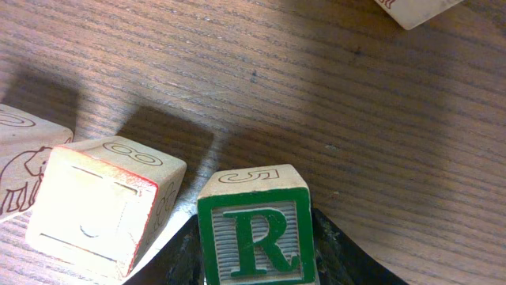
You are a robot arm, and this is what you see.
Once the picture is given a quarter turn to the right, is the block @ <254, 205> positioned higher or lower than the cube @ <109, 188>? Lower.
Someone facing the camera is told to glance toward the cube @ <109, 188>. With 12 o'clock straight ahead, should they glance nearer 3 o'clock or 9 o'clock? 3 o'clock.
